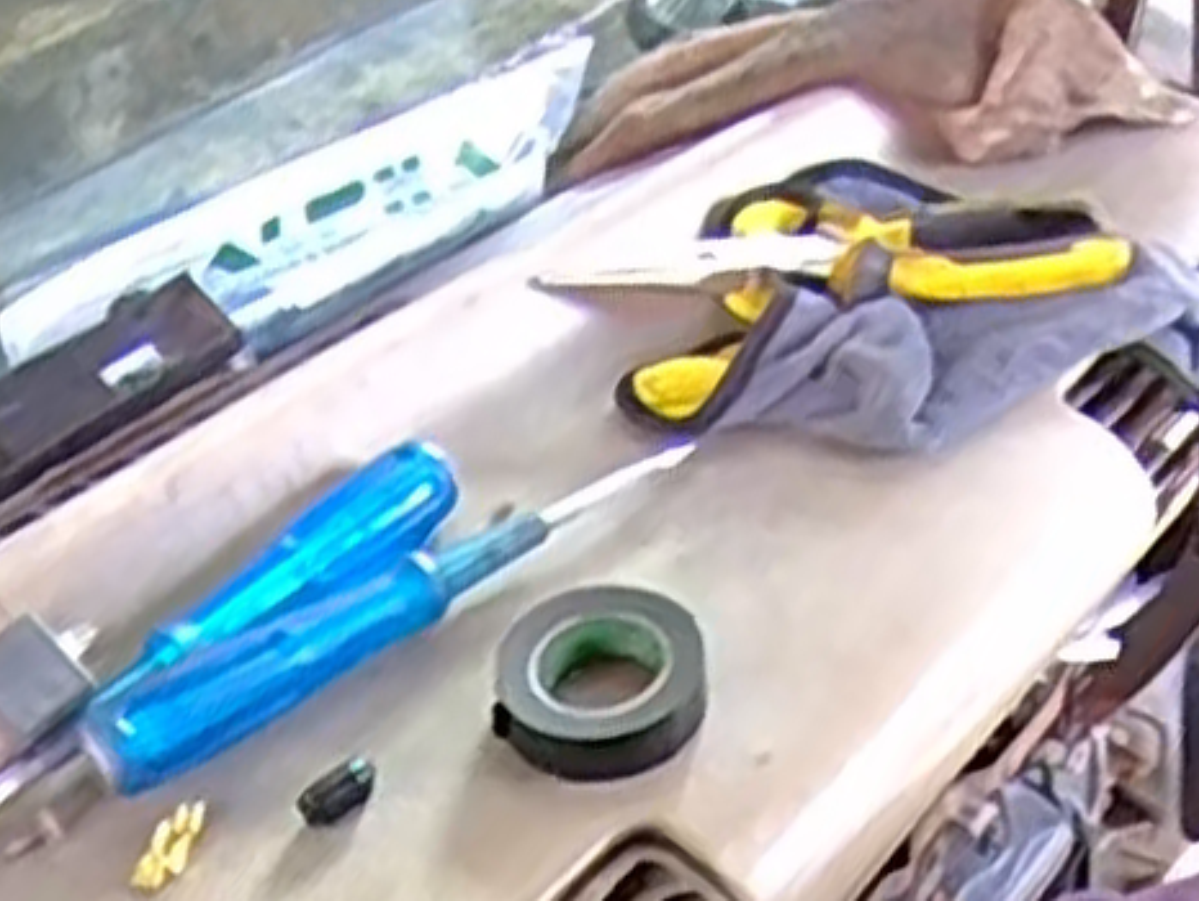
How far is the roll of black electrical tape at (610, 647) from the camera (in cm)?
48.6
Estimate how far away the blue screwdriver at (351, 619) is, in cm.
51.3
